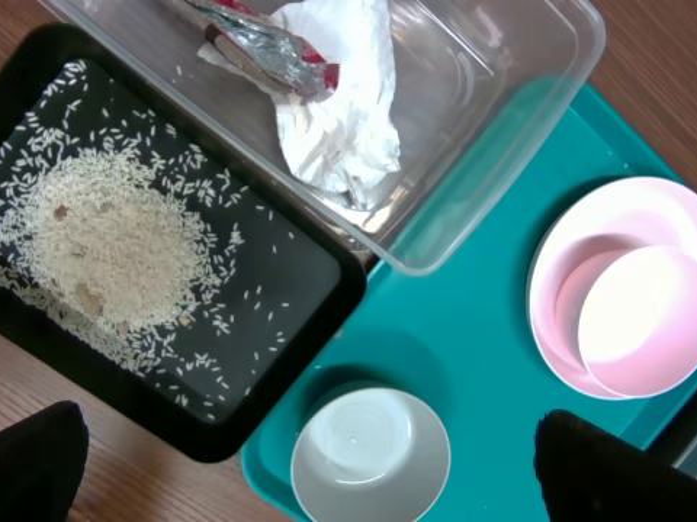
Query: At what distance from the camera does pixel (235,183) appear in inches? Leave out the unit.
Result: 13.5
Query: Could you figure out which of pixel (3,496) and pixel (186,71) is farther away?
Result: pixel (186,71)
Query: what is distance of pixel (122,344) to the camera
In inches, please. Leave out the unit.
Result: 13.4
